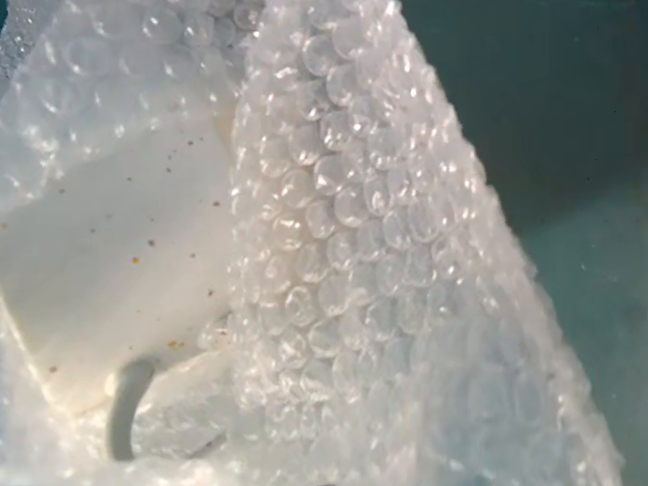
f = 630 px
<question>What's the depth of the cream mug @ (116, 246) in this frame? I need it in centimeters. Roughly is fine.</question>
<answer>Approximately 20 centimeters.</answer>
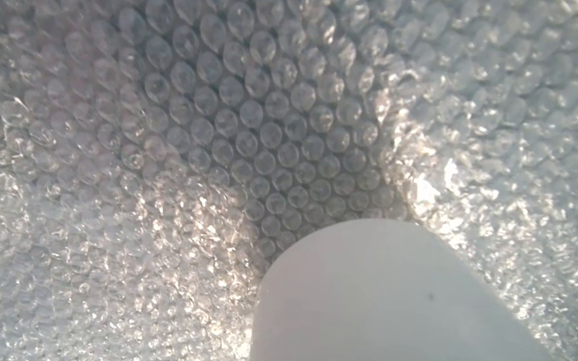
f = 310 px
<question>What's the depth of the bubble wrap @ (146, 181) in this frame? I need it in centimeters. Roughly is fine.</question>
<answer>Approximately 11 centimeters.</answer>
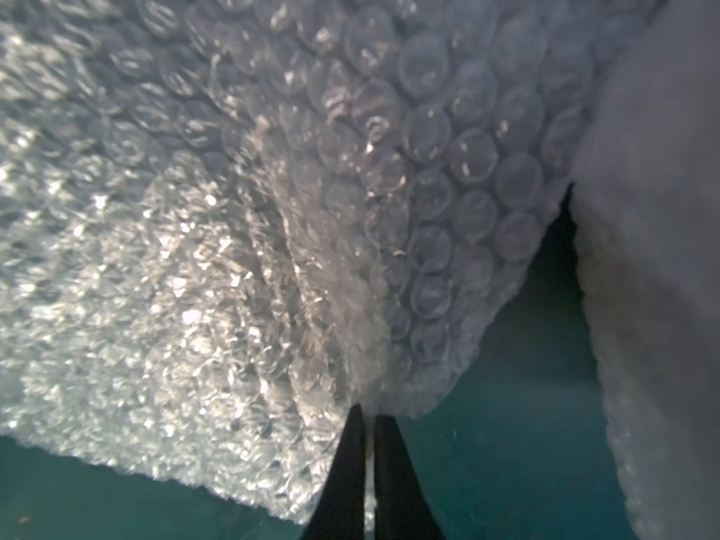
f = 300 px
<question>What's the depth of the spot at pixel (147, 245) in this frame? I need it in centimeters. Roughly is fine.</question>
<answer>Approximately 8 centimeters.</answer>
